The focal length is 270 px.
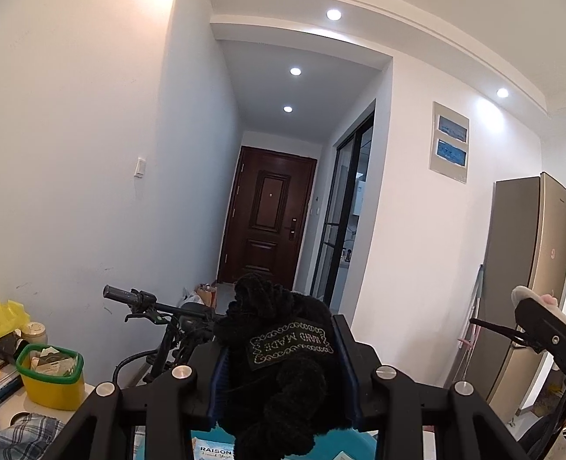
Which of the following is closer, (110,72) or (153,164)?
(110,72)

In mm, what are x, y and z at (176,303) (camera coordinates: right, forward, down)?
(-933, 2133, 625)

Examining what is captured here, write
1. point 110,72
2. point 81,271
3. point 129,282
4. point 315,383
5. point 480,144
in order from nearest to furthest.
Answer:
1. point 315,383
2. point 110,72
3. point 81,271
4. point 129,282
5. point 480,144

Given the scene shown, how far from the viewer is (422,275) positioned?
149.0 cm

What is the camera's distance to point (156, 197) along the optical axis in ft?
4.649

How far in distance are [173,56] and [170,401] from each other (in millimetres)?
1523

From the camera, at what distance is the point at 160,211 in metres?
1.522

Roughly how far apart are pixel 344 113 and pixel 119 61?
2514mm

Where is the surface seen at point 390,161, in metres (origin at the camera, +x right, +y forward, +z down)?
(0.627, 1.453, -0.410)

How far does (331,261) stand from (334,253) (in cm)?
10.5

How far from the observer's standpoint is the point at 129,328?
1.231m

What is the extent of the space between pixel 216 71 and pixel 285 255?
2930 millimetres

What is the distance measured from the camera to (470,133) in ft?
4.804

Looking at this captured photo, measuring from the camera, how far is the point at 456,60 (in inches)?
49.73

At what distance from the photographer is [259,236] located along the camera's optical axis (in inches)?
163.13

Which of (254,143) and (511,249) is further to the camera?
(254,143)

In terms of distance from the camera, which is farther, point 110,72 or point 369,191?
point 369,191

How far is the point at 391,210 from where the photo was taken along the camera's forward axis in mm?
1463

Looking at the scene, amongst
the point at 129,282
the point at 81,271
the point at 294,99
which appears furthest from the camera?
the point at 294,99

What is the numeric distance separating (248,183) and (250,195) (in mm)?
188

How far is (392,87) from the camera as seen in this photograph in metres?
1.449

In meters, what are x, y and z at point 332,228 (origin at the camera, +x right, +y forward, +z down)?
(0.522, 2.799, -0.021)

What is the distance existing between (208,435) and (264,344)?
1.269 ft
